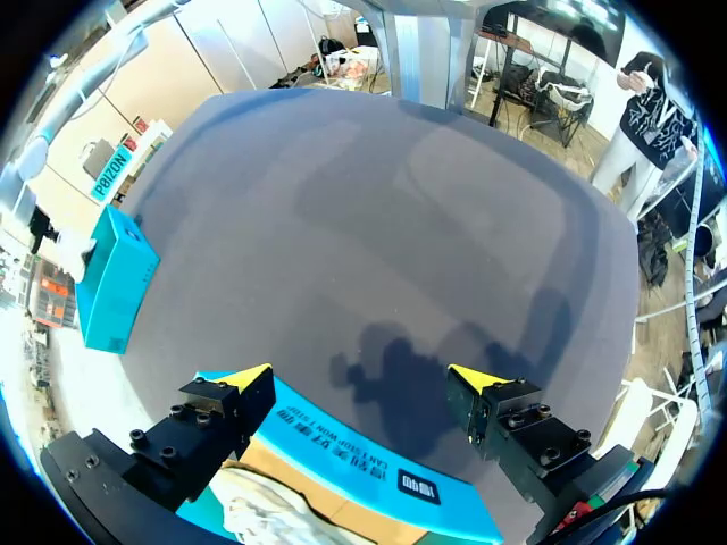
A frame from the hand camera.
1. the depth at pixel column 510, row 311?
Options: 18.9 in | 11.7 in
11.7 in
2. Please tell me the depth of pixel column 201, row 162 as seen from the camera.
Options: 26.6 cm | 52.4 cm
52.4 cm
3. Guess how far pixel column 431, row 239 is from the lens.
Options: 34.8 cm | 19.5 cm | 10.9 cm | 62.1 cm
34.8 cm
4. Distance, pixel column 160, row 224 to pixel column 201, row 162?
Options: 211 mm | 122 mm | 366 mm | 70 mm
211 mm
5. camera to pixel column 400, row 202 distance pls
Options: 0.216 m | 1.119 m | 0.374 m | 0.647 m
0.374 m
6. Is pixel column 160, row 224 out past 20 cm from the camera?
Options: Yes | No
Yes
